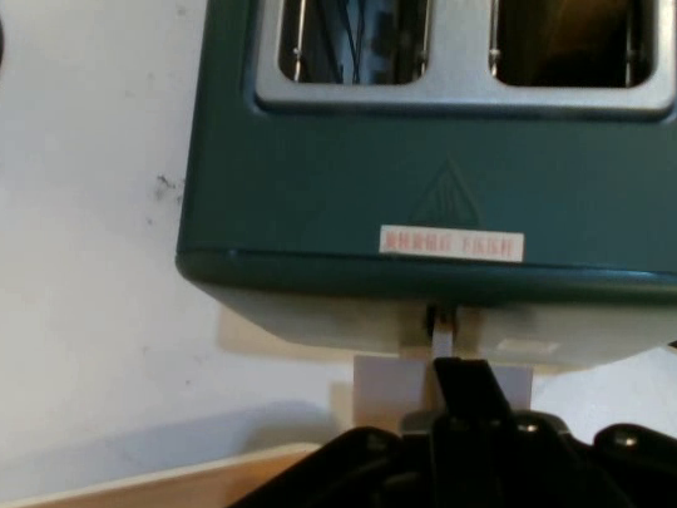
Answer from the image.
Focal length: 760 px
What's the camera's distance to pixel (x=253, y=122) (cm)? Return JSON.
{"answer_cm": 17.6}
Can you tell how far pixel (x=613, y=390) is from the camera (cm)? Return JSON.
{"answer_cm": 30.2}
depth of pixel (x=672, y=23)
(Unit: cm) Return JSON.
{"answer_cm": 16.9}
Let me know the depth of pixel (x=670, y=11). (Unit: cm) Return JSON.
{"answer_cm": 16.9}
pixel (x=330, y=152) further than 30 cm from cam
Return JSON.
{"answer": false}
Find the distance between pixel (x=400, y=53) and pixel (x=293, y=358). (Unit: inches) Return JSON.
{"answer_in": 5.5}
